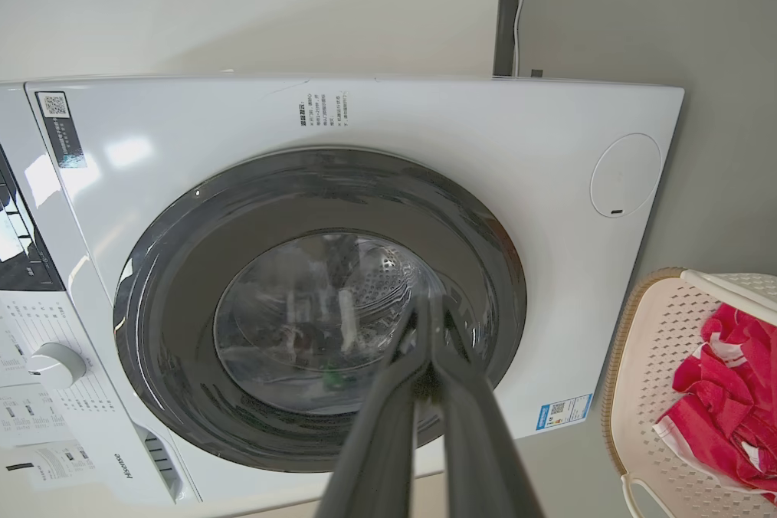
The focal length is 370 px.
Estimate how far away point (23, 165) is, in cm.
30.4
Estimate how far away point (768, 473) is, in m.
0.35
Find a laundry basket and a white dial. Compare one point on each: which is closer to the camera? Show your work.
Laundry basket: at (653, 329), depth ≈ 42.3 cm
White dial: at (57, 365), depth ≈ 37.6 cm
Depths: 37.6 < 42.3
Closer: white dial
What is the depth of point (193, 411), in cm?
43.9
